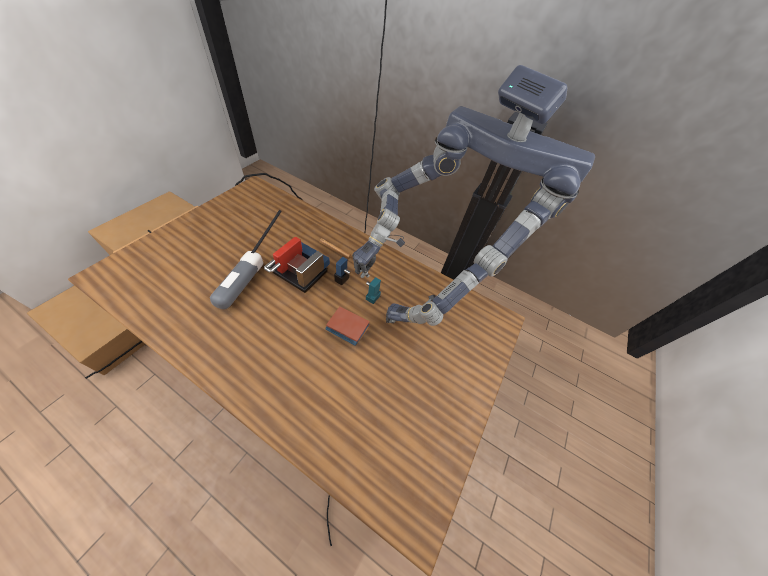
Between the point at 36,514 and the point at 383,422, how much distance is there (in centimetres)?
167.9

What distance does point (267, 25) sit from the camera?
160.6cm

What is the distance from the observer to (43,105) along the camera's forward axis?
147.4 cm

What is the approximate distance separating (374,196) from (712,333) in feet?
7.671

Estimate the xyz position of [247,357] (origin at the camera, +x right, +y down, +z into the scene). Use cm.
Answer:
(-50.8, 25.9, 107.1)

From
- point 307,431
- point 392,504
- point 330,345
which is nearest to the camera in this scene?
point 392,504

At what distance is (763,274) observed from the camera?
3.736ft

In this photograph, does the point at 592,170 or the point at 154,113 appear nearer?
the point at 592,170

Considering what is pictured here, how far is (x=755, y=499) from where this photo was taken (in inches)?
47.41

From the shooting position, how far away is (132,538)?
1.278m

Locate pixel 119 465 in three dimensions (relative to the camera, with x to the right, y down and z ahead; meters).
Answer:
(-1.311, 0.880, 1.426)

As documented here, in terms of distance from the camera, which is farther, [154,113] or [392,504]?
[154,113]

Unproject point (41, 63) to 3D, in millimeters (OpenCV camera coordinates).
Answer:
(-1672, -1096, 1405)

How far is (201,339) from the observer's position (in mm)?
1092

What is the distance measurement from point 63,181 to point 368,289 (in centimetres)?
193.4

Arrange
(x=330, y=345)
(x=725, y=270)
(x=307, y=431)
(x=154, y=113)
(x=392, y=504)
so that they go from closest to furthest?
(x=392, y=504)
(x=307, y=431)
(x=330, y=345)
(x=725, y=270)
(x=154, y=113)

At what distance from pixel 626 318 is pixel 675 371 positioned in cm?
77.9

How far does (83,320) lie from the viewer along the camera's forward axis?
5.372 feet

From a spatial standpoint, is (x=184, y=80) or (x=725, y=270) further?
(x=184, y=80)

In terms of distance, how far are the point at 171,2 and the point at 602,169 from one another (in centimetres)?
252.5

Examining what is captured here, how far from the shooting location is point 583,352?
2.111 meters

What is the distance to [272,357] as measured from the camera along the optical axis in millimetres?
1081

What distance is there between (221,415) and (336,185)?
1664 mm
